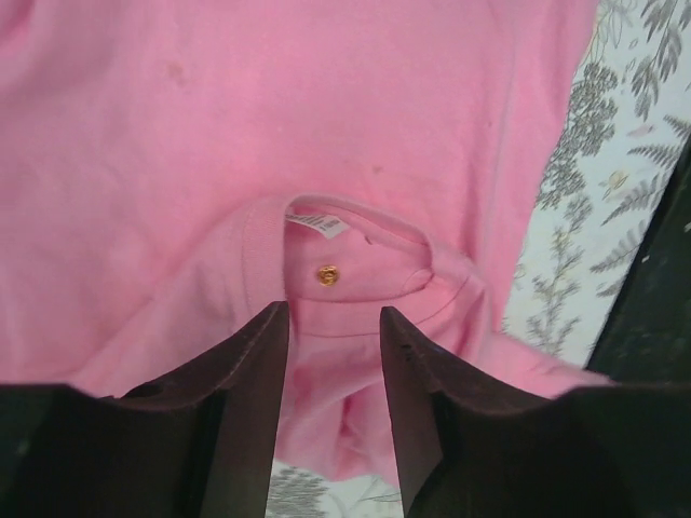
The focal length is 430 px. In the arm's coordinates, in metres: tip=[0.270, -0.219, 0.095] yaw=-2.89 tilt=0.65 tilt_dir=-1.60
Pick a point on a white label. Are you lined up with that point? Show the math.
White label: at (329, 226)
Where the gripper would land if it went straight down: (305, 262)
Offset right in the picture ≈ 0.008 m
Offset up in the picture ≈ 0.024 m
Picture right, in the arm's axes = (cos(yaw), sin(yaw)) = (cos(-2.89), sin(-2.89)) = (-0.969, -0.249)
Picture up, in the arm's axes = (-sin(yaw), cos(yaw)) = (0.249, -0.969)
Move = offset right * picture right + offset up * picture up = 0.008 * (-0.969, -0.249) + 0.024 * (0.249, -0.969) = (-0.002, -0.025) m
New position = tip + move = (0.270, -0.219) + (-0.002, -0.025) = (0.268, -0.244) m
Length of the move = sqrt((-0.002)^2 + (-0.025)^2) = 0.025 m
Lined up (within 0.02 m)? 0.025 >= 0.02, so no
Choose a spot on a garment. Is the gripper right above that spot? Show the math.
Garment: at (154, 116)
Where the gripper would land if it went straight down: (305, 262)
Offset right in the picture ≈ -0.065 m
Offset up in the picture ≈ 0.071 m
Picture right, in the arm's axes = (cos(yaw), sin(yaw)) = (cos(-2.89), sin(-2.89)) = (-0.969, -0.249)
Picture up, in the arm's axes = (-sin(yaw), cos(yaw)) = (0.249, -0.969)
Move = offset right * picture right + offset up * picture up = -0.065 * (-0.969, -0.249) + 0.071 * (0.249, -0.969) = (0.081, -0.053) m
New position = tip + move = (0.270, -0.219) + (0.081, -0.053) = (0.351, -0.272) m
Length of the move = sqrt(0.081^2 + (-0.053)^2) = 0.097 m
Lined up (within 0.02 m)? 0.097 >= 0.02, so no
